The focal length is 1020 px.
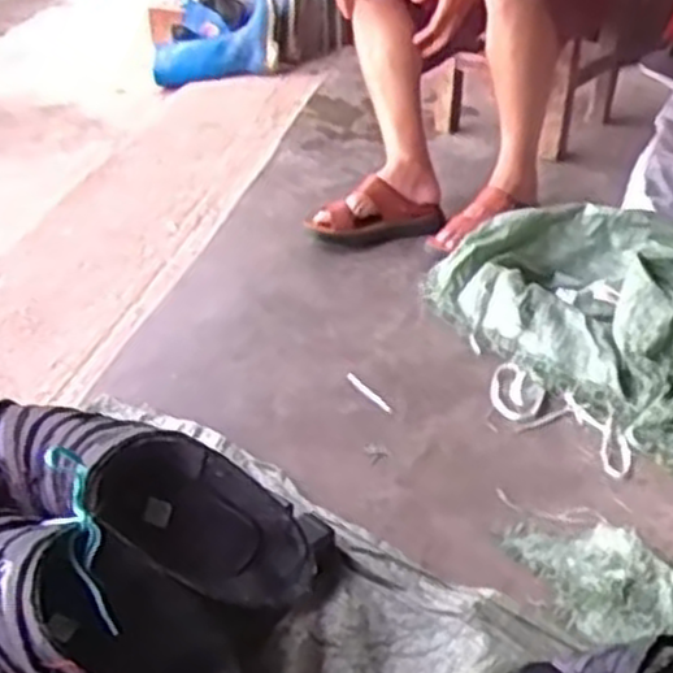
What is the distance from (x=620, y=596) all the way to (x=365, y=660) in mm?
293

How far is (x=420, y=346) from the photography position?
1637 millimetres

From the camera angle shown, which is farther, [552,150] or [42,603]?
[552,150]

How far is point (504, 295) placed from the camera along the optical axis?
1608mm

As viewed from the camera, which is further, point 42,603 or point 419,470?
point 419,470

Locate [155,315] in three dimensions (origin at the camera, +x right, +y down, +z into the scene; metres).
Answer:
(-0.301, -0.035, 1.694)

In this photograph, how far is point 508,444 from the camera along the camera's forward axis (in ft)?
4.725

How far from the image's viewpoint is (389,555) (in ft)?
3.915

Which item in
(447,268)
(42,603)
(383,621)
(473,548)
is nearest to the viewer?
(42,603)

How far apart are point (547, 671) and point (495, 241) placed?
0.897m

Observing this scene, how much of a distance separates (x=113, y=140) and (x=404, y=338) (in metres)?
1.225

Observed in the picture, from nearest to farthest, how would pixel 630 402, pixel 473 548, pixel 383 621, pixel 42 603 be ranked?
pixel 42 603, pixel 383 621, pixel 473 548, pixel 630 402

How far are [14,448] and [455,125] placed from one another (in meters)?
1.610

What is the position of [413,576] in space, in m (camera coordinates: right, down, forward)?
(0.089, 0.276, 1.164)

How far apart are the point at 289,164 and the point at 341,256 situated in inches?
18.15

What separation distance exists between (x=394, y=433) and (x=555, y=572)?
33.0 cm

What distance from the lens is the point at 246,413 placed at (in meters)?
1.430

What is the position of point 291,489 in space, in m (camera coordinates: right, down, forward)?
(-0.057, 0.195, 1.293)

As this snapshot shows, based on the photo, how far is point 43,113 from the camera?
249.6cm

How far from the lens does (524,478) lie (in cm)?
136.5

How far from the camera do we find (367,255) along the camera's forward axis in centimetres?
192.3

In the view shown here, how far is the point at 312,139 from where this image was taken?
238.0cm

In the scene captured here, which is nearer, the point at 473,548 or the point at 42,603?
the point at 42,603
